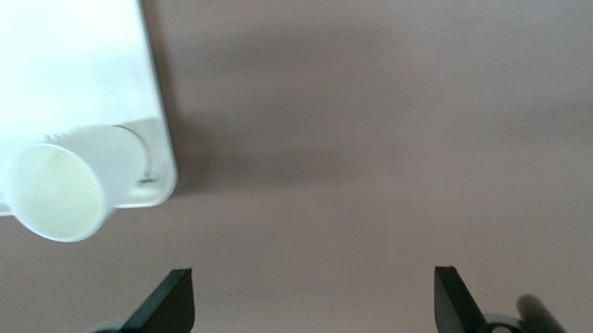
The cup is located 10.1 in from the end effector's fingertips.
